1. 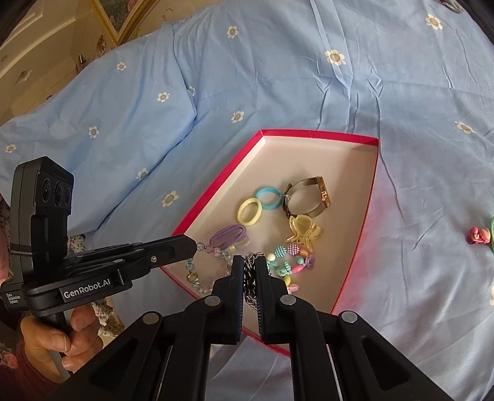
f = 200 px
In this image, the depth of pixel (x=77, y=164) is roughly 0.501 m.
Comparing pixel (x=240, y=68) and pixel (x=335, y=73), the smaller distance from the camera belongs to pixel (x=335, y=73).
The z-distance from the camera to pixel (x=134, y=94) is 0.620 m.
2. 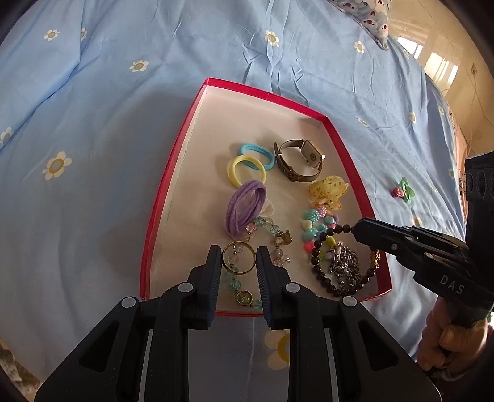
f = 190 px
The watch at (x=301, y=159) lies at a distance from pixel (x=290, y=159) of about 0.020 m.
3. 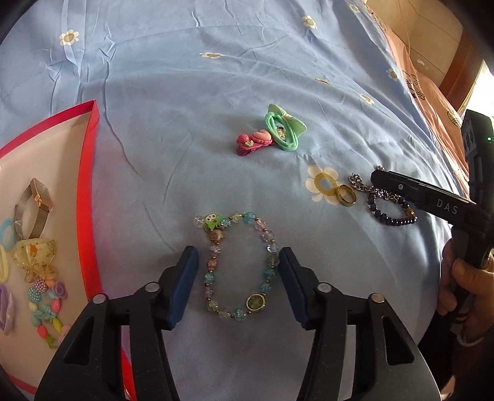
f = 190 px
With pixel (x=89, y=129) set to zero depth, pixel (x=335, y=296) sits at -0.065 m.
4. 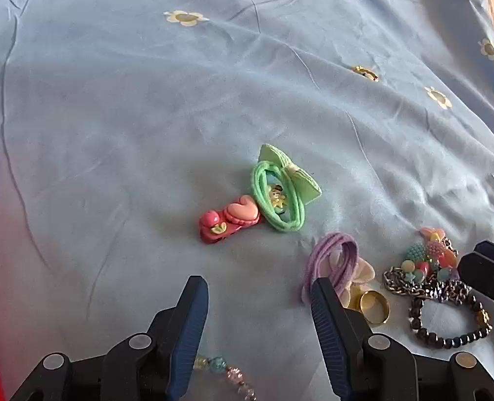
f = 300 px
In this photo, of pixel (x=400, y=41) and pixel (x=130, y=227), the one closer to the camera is pixel (x=130, y=227).
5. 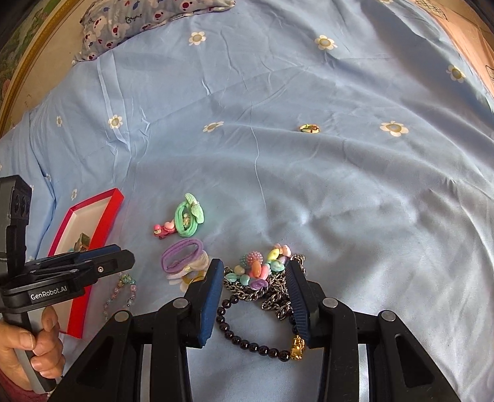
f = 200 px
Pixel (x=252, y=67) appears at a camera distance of 0.404 m.
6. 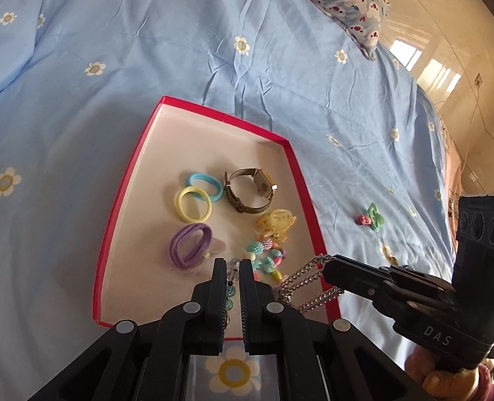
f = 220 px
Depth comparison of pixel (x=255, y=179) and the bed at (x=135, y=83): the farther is the bed at (x=135, y=83).
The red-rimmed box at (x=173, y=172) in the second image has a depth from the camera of 0.147 m.
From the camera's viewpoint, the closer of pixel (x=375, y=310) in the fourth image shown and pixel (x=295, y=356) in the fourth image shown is pixel (x=295, y=356) in the fourth image shown.
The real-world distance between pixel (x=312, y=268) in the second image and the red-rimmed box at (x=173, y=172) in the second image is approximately 0.142 m.
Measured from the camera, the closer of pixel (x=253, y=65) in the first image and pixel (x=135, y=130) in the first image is pixel (x=253, y=65) in the first image.
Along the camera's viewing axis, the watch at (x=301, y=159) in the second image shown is 0.228 m out.
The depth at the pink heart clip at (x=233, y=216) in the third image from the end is 0.169 m.
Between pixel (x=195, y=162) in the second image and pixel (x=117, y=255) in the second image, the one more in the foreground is pixel (x=117, y=255) in the second image.
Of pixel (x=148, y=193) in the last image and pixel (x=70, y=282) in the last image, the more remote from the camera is pixel (x=148, y=193) in the last image.
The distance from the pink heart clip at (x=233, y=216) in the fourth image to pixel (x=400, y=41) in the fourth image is 0.458 m.
